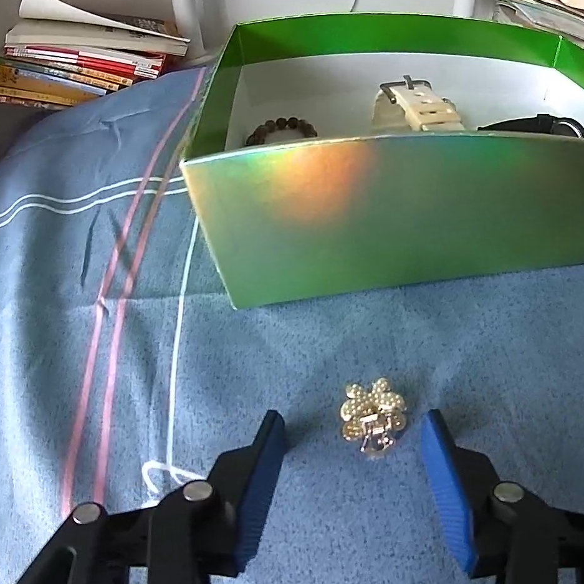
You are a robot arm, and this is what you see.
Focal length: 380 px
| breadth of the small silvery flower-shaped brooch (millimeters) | 21 |
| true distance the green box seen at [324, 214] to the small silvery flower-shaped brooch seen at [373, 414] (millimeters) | 67 |
